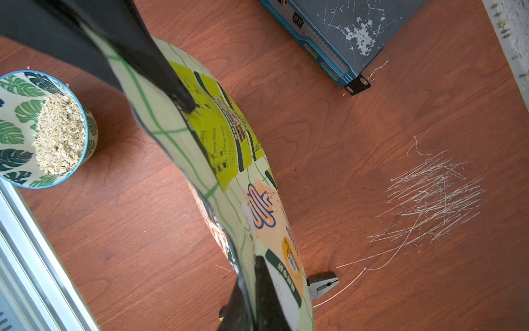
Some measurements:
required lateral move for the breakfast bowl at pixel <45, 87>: left
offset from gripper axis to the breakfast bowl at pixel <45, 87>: left 252mm, then up 63mm
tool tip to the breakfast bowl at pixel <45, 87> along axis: 169mm
